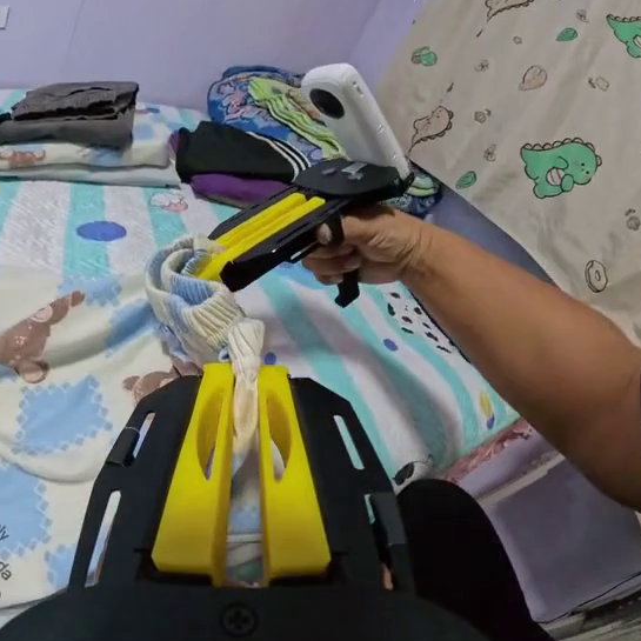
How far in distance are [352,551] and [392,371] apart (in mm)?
487

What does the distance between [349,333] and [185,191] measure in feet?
1.552

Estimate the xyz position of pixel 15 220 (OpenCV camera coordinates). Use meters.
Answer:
(-0.456, -0.178, 0.356)

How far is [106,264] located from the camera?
1.286ft

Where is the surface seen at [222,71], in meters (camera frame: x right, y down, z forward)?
(-0.417, -1.293, 1.387)

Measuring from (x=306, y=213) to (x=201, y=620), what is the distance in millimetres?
217

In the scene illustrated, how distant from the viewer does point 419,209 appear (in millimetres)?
1288

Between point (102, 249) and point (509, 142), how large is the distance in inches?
47.89

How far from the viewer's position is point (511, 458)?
935mm

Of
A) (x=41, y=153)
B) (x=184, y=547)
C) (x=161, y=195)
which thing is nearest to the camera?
(x=184, y=547)

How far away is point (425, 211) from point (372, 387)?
1.074 meters

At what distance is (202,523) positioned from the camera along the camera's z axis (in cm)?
5.9

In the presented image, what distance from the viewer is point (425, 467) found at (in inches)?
16.77

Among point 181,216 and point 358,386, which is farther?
point 181,216

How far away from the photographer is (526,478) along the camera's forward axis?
0.749 metres

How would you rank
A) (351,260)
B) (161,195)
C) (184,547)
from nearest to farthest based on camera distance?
(184,547)
(351,260)
(161,195)

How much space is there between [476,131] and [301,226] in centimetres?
120.4

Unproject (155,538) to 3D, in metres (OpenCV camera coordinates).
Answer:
(-0.033, 0.046, 0.054)

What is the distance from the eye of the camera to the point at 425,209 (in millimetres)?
1309

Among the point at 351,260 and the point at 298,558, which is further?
the point at 351,260

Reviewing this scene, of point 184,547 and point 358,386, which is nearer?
point 184,547

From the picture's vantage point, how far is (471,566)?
0.913 ft

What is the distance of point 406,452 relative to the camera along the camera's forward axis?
0.414m
